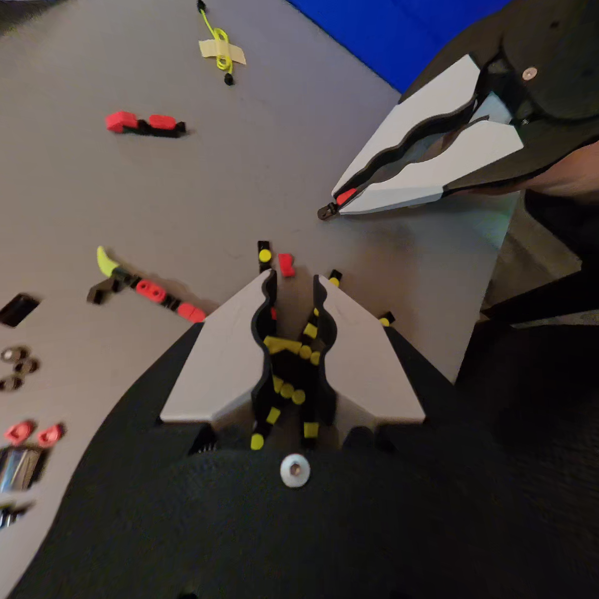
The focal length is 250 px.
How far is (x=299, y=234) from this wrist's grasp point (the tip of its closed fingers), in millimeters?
51

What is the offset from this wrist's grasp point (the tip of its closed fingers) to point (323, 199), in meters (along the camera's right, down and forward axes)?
(0.019, -0.067, 0.052)

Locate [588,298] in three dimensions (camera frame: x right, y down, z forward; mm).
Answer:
(319, -1, 278)

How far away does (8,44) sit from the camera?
15.3 cm

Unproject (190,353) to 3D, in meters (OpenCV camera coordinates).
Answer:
(-0.036, 0.018, 0.082)

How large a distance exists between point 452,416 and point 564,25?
0.645 feet

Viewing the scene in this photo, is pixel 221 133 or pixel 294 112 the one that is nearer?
pixel 221 133

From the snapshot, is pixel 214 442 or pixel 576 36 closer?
pixel 214 442

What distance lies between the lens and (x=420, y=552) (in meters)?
0.041

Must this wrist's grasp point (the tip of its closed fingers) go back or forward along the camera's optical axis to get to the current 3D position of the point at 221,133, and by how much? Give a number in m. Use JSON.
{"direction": "forward", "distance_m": 0.035}

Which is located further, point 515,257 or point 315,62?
point 515,257

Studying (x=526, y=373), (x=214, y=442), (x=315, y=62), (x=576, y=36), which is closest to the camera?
(x=214, y=442)

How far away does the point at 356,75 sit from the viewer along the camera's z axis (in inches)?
9.82

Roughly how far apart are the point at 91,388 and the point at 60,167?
0.130m

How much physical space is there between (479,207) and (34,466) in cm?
38.8

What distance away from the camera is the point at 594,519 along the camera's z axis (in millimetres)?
114

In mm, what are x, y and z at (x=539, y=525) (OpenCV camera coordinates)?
(116, 110, 122)

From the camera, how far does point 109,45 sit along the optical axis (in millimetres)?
174

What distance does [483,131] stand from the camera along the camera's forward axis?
138mm

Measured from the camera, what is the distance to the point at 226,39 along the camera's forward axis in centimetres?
20.4

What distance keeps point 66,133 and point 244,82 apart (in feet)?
0.436

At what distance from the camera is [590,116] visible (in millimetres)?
120

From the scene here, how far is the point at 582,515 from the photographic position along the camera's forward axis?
0.116 m

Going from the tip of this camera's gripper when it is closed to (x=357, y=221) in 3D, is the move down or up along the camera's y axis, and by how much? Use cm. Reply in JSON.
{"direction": "up", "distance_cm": 5.1}

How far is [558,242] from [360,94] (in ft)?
6.763

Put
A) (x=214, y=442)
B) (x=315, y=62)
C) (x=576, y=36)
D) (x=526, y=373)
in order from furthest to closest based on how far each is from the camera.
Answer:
(x=315, y=62) → (x=526, y=373) → (x=576, y=36) → (x=214, y=442)

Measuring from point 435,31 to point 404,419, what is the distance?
12.17 inches
